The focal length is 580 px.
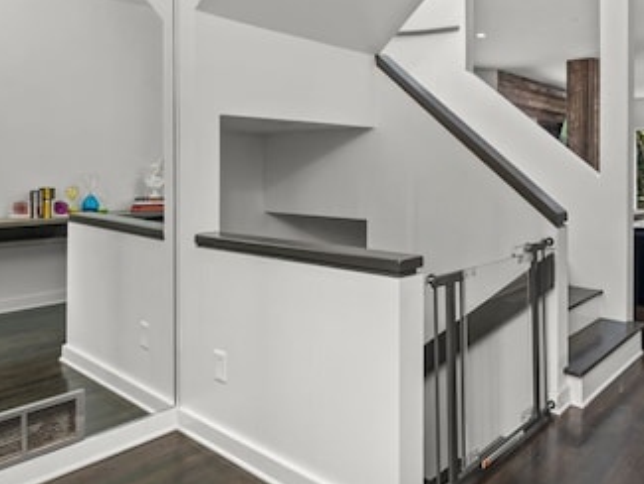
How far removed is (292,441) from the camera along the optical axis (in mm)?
2431

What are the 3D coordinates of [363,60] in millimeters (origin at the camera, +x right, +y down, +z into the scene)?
(268, -1136, 3554)

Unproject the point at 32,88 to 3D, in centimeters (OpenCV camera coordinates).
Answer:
(-118, -66, 266)

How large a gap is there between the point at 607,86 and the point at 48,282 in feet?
11.1

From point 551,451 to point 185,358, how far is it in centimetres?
176

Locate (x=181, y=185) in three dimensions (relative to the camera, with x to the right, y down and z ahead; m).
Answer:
(-0.63, -0.28, 2.89)

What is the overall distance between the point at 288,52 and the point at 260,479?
2.03 metres

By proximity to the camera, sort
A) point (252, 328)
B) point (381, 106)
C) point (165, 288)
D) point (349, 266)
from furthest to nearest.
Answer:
point (381, 106) → point (165, 288) → point (252, 328) → point (349, 266)

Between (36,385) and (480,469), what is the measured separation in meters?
1.88

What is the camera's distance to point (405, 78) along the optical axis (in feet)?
11.8

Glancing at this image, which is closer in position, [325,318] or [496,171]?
[325,318]

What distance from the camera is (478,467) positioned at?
237 centimetres

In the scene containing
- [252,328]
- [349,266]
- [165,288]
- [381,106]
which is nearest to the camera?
[349,266]

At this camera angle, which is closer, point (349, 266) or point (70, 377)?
point (349, 266)

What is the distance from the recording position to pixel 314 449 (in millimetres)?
2334

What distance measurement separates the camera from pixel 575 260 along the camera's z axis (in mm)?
3919

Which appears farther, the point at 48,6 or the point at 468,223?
the point at 468,223

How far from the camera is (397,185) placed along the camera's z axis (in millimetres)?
3804

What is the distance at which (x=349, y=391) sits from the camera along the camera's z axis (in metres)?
2.15

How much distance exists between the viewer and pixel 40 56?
105 inches

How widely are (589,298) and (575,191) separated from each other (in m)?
0.78

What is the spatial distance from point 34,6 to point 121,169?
0.76m

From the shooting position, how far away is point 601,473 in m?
2.31
